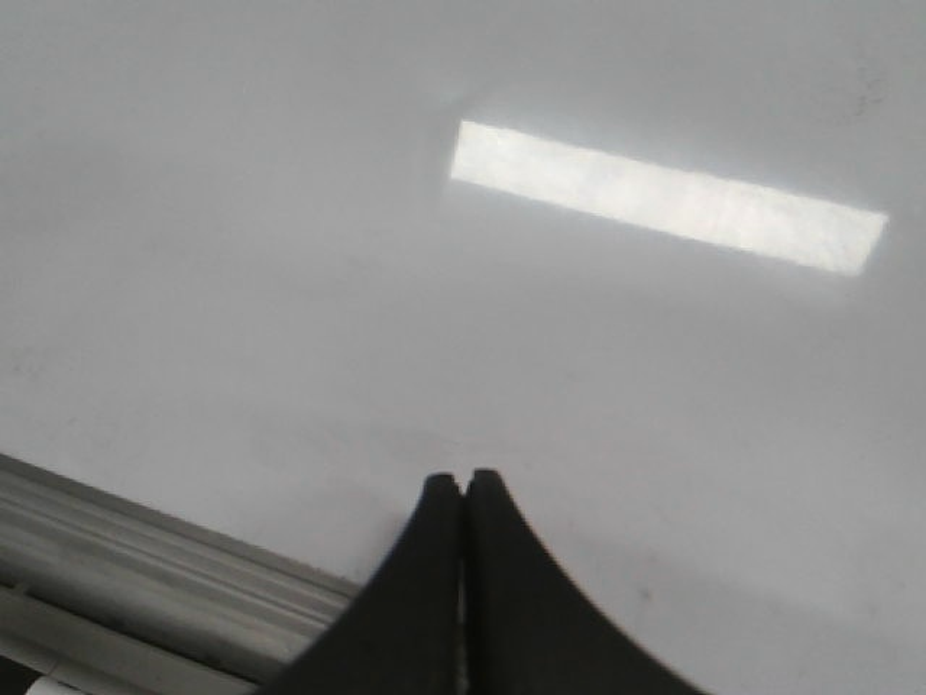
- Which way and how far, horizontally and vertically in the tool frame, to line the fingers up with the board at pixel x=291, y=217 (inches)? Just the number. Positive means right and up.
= [-1.6, 1.5]
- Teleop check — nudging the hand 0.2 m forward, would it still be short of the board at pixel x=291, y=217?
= No.
